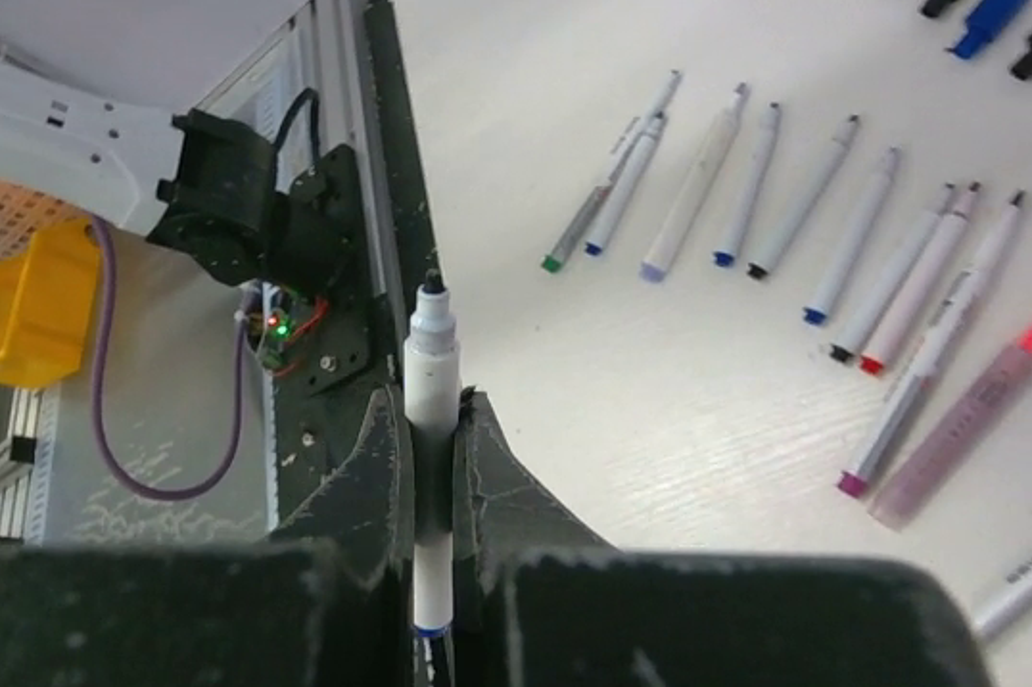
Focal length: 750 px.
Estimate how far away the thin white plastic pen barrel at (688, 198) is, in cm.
38.0
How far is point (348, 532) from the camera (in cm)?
7.9
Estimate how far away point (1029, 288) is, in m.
0.28
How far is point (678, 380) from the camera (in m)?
0.36
